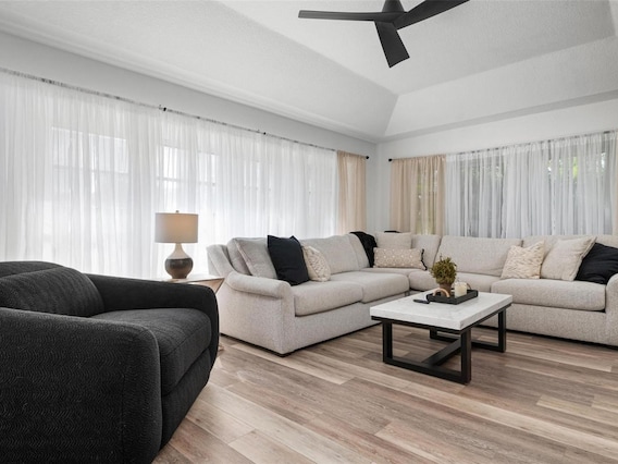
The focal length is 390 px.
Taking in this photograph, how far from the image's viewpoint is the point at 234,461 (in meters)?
1.76

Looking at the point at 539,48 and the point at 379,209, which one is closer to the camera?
the point at 539,48

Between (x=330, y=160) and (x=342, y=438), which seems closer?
(x=342, y=438)

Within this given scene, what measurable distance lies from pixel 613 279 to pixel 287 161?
356cm

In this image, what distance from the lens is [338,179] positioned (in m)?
5.75

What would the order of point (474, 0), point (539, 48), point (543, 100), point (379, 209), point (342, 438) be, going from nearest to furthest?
point (342, 438)
point (474, 0)
point (539, 48)
point (543, 100)
point (379, 209)

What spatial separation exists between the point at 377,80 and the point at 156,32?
2.54m

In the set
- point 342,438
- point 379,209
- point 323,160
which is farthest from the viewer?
point 379,209

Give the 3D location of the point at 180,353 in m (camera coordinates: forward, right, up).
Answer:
(1.89, -0.62, -0.58)

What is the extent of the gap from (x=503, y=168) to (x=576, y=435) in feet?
12.9

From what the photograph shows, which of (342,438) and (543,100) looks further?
(543,100)

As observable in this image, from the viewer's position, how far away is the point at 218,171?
13.8ft

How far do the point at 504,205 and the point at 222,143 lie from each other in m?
3.69

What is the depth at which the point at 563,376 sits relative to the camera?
2.76 m

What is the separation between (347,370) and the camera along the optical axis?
288cm

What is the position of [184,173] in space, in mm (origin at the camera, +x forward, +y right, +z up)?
(3903, -1241, 580)

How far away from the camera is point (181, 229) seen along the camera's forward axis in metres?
3.26

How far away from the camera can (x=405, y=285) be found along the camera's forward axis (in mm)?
4655

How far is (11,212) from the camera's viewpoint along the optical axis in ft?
9.27

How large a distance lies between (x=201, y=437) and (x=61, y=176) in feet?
7.60

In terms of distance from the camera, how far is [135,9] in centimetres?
285

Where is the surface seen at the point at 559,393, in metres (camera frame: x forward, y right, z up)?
(2.46, 1.57, -1.01)

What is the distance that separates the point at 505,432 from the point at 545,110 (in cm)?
421
